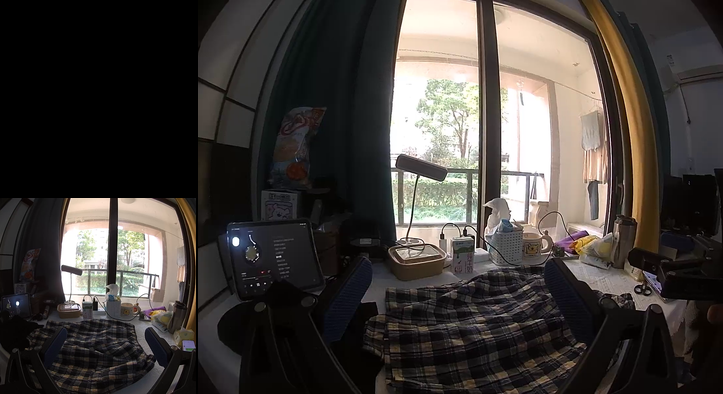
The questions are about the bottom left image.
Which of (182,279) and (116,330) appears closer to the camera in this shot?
(116,330)

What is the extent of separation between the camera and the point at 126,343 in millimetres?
295

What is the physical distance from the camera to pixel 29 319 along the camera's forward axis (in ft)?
1.587

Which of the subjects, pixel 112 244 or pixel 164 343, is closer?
pixel 164 343

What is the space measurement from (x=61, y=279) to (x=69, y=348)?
1.642 feet

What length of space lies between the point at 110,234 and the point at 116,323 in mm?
636

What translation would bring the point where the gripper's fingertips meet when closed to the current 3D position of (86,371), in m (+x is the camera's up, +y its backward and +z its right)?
(-0.181, -0.084, -0.053)

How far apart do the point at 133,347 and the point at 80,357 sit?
18.1 centimetres

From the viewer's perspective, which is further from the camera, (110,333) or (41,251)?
(41,251)

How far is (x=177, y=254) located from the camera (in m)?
1.157

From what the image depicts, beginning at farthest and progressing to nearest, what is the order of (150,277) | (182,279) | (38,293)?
(150,277)
(182,279)
(38,293)

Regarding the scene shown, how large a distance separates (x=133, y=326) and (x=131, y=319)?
115mm

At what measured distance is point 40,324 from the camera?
0.460 meters

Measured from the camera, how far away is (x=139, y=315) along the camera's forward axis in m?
0.569

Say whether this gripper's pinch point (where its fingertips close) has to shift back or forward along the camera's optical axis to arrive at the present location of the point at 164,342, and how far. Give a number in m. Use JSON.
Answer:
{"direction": "back", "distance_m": 0.060}

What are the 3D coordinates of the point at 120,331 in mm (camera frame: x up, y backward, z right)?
(-160, -392, 102)

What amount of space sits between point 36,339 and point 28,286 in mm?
477

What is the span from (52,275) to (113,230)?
582 mm

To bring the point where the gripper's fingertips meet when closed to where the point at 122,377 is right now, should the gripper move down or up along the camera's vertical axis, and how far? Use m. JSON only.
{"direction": "down", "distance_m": 0.163}

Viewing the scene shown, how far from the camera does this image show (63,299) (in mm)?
693

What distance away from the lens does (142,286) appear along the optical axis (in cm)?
202.7

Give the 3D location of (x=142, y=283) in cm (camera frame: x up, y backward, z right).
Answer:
(31.0, -200.8, 105.6)

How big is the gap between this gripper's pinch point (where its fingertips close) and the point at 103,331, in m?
0.307

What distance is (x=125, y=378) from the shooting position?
159 millimetres

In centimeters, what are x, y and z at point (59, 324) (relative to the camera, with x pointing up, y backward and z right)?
(-15.6, -46.7, -21.5)

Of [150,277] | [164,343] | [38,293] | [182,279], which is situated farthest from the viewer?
[150,277]

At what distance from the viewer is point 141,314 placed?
54.2cm
